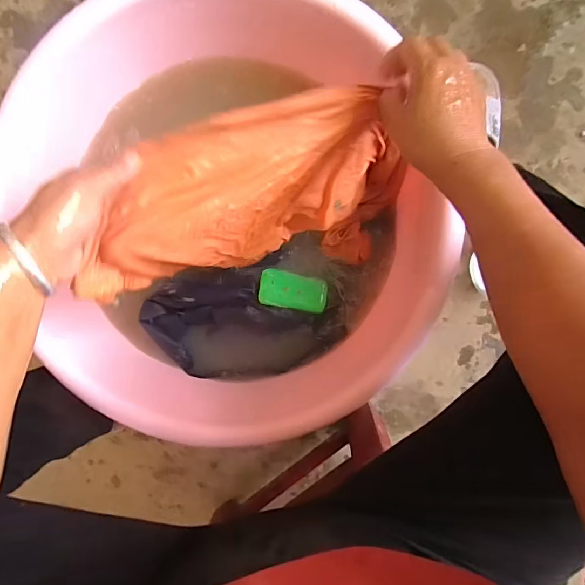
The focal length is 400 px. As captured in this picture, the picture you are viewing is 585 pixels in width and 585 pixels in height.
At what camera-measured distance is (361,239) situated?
58.8cm

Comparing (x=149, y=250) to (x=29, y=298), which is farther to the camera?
(x=149, y=250)

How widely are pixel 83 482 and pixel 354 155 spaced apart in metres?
0.73

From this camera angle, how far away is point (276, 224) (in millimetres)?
481

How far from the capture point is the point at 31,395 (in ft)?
1.59

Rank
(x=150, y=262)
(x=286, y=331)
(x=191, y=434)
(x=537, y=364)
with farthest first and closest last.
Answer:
(x=286, y=331)
(x=191, y=434)
(x=150, y=262)
(x=537, y=364)

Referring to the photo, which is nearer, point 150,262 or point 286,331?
point 150,262

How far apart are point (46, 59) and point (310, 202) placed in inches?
14.20

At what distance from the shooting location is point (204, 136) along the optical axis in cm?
35.1

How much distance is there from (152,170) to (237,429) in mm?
341

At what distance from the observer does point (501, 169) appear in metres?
0.30

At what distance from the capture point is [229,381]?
0.61 metres

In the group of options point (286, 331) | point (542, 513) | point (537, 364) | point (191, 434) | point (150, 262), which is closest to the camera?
point (537, 364)

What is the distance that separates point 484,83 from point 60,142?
2.027 ft

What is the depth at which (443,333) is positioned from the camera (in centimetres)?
69.4

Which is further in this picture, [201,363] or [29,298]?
[201,363]

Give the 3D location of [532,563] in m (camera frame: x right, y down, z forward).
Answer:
(0.187, 0.211, 0.315)

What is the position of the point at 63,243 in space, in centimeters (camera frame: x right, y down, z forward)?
(-17.2, -3.7, 30.3)

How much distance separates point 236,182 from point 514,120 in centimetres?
53.1

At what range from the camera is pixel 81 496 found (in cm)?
73.4

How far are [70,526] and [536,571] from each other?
0.40 m

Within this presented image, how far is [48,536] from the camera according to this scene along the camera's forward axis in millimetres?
365

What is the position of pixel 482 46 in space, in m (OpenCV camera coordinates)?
(0.301, -0.390, 0.638)
